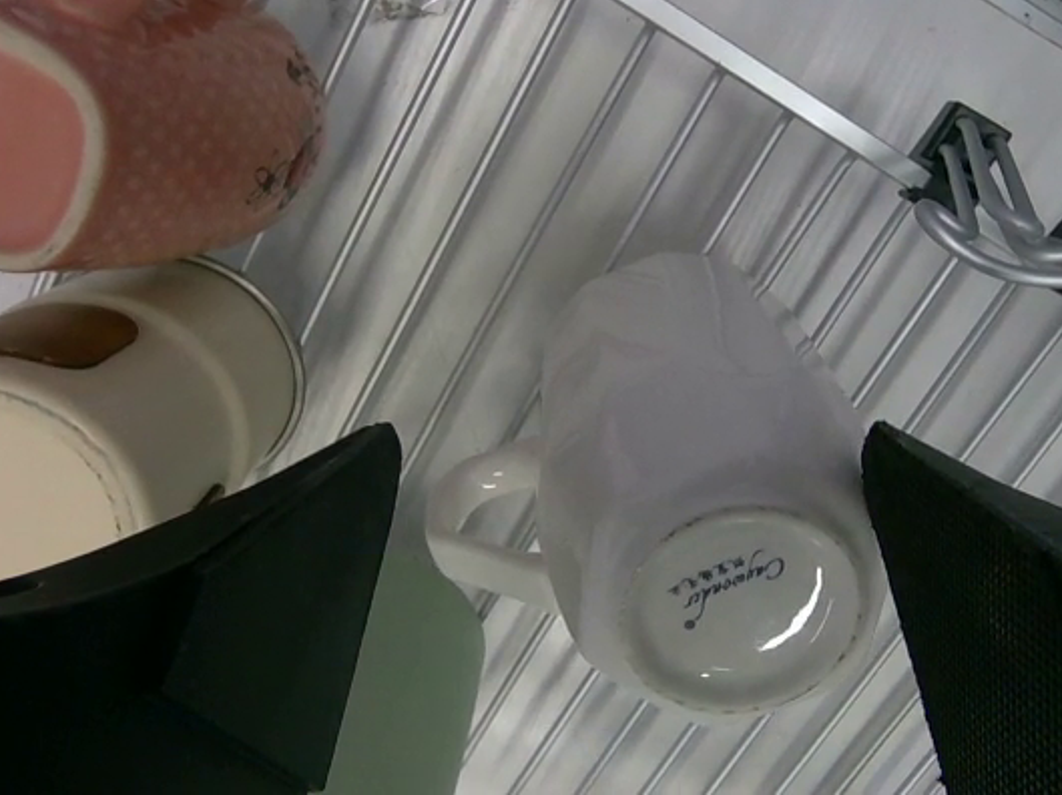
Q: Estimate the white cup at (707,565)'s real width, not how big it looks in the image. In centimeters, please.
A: 9.3 centimeters
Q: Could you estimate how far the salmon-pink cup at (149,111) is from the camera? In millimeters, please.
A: 145 millimeters
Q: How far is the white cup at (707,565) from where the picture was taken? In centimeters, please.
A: 14.1 centimeters
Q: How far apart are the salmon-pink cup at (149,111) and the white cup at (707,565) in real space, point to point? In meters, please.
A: 0.132 meters
